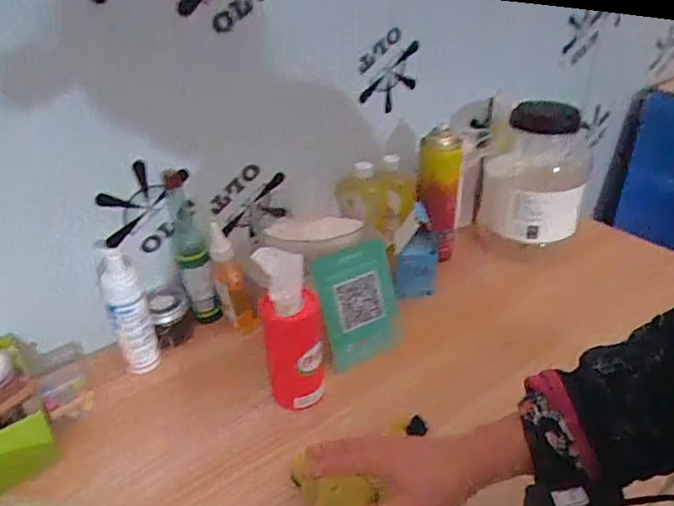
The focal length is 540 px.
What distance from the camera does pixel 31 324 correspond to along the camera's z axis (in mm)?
713

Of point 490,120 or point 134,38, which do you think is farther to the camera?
point 490,120

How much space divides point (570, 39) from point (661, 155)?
39.9 cm

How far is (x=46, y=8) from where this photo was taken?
0.62m

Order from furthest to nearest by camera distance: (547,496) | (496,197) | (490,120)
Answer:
1. (490,120)
2. (496,197)
3. (547,496)

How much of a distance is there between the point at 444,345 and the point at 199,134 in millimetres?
567

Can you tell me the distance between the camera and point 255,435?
64.3cm

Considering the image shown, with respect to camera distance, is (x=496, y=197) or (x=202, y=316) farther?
(x=496, y=197)

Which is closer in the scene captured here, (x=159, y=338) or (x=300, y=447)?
(x=300, y=447)

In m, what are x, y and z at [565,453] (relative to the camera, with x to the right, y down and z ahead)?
(0.172, 0.151, 0.408)

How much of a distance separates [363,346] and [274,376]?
0.14m

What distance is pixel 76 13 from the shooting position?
2.068 feet

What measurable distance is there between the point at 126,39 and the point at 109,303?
1.140 feet

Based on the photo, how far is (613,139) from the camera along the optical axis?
140.5cm

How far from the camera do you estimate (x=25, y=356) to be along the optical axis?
2.250 feet

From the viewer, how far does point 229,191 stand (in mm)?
803

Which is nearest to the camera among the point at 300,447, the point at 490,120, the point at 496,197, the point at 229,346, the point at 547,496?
the point at 547,496

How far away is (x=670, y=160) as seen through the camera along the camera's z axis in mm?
1355

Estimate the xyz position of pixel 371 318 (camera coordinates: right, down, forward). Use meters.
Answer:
(0.048, 0.090, 0.745)

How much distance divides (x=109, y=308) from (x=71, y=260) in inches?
4.43

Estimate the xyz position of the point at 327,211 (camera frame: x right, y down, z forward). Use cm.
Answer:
(-1.5, -6.7, 86.9)

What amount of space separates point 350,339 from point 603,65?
3.374 feet

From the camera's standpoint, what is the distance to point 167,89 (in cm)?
82.1
